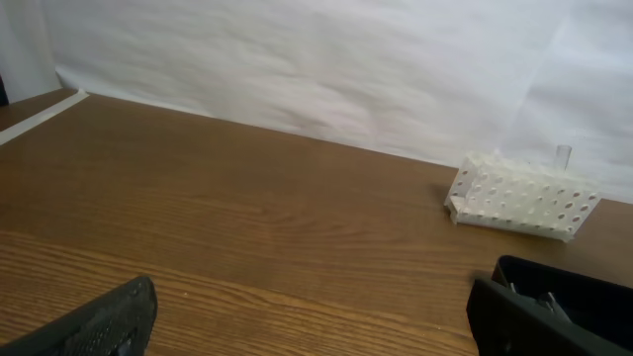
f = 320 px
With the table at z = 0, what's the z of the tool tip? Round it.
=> 7in
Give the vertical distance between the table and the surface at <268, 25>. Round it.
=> 7in
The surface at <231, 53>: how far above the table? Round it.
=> 5in
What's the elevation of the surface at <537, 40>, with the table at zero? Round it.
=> 10in
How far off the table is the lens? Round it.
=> 10in
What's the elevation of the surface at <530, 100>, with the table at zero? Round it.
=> 6in
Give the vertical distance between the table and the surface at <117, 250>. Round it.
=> 0in
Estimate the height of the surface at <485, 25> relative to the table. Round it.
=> 10in
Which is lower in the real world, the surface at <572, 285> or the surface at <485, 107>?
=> the surface at <572, 285>
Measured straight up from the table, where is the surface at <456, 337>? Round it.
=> 0in
